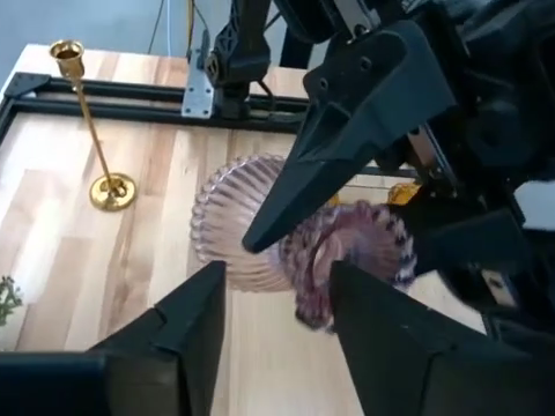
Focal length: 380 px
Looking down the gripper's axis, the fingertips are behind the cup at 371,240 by 19 mm.
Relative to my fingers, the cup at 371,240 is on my right.
